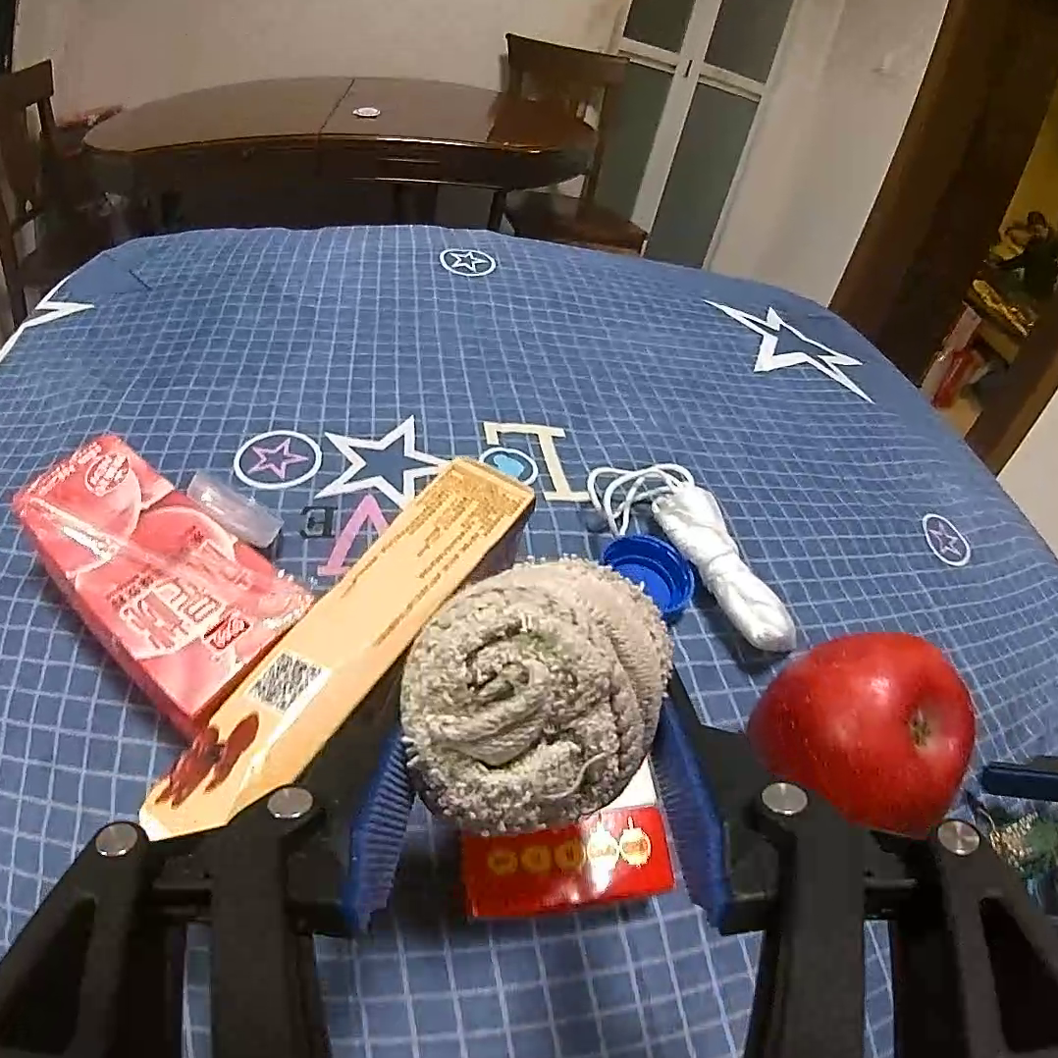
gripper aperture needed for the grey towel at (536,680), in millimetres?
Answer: Approx. 47 mm
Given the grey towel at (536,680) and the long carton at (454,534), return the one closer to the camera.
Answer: The grey towel
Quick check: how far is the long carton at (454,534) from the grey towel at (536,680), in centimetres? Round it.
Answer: Approx. 8 cm
